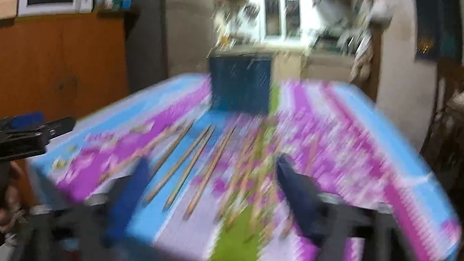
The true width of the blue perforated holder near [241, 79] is 13.3 cm.
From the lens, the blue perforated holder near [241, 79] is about 44.1 cm away.
